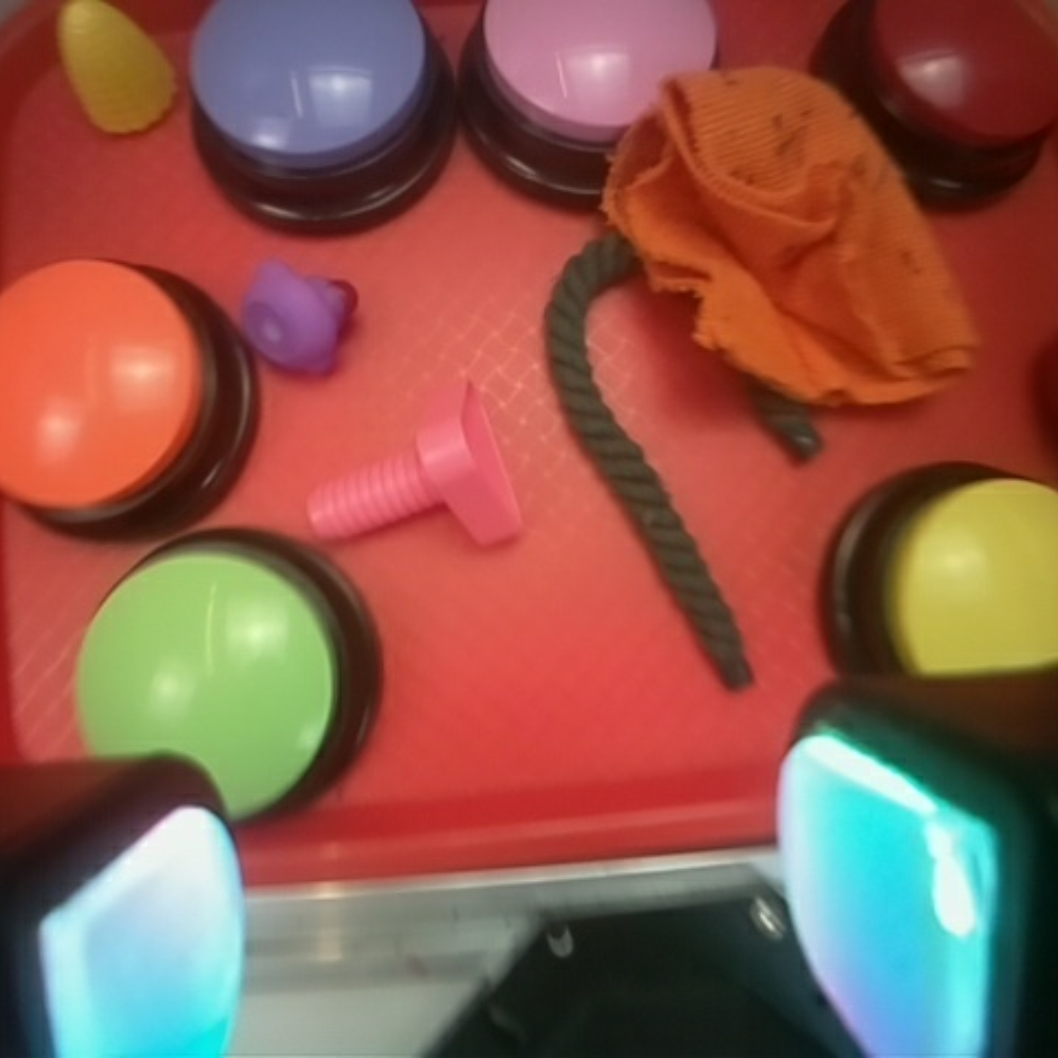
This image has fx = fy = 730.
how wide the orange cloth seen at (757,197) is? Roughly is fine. around 0.11m
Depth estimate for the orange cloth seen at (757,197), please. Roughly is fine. around 0.19m
